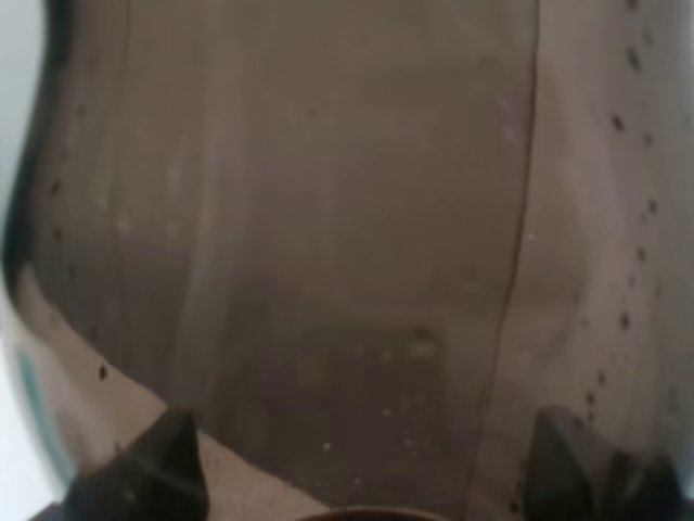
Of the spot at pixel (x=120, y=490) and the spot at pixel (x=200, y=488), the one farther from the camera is the spot at pixel (x=200, y=488).
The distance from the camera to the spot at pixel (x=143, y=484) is 3.7 inches.
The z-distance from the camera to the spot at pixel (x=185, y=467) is 4.2 inches.
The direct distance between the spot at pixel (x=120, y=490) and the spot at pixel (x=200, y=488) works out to 1.3 inches.
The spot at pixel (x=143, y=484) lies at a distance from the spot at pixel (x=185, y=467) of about 0.5 inches.
